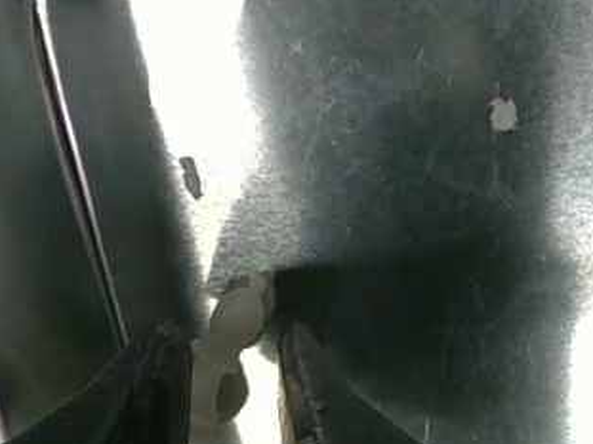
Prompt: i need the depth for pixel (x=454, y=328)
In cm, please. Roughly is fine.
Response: 16cm

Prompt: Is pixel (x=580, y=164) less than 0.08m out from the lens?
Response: no

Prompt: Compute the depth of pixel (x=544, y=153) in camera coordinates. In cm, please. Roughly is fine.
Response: 15cm

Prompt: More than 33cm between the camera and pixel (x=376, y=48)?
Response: no

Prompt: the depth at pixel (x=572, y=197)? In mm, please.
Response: 146mm

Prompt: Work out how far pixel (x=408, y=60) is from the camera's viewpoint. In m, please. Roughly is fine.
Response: 0.15m

